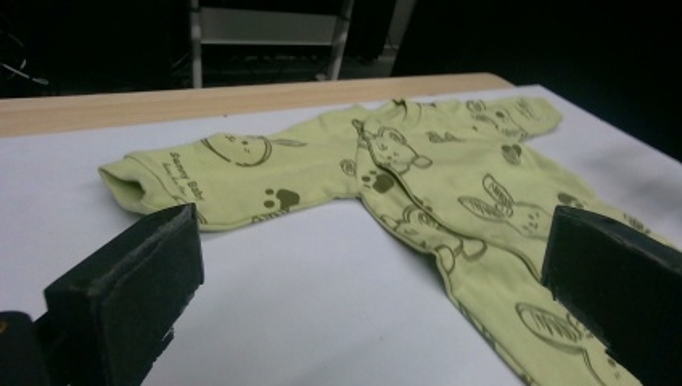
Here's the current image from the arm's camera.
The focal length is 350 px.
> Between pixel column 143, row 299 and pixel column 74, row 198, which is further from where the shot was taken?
pixel column 74, row 198
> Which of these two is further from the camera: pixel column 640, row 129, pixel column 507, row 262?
pixel column 640, row 129
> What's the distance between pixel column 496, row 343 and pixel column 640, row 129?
69.9 cm
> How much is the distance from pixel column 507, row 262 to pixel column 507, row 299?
2.7 cm
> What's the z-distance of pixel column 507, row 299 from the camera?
24.0 cm
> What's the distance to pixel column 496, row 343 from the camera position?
21.5 cm
